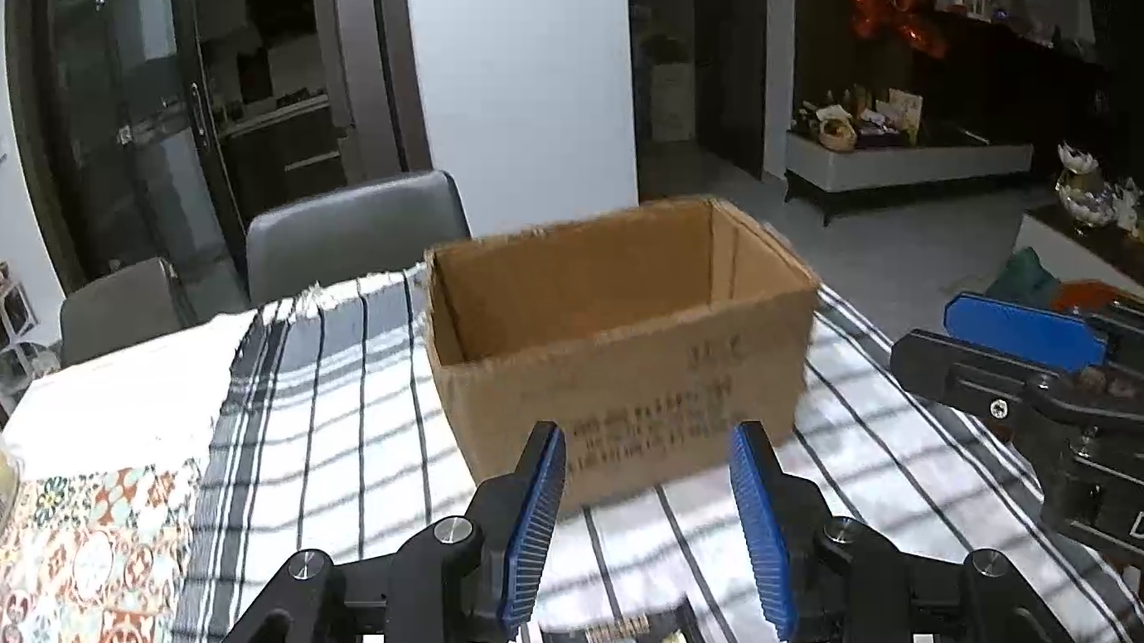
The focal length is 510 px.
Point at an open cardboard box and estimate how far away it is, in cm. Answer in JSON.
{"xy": [622, 340], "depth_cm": 26.0}
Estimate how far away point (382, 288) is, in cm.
60.5
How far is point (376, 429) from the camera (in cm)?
40.1
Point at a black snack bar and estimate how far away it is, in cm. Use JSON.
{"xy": [625, 640], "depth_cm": 24.7}
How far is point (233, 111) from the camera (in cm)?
250.7
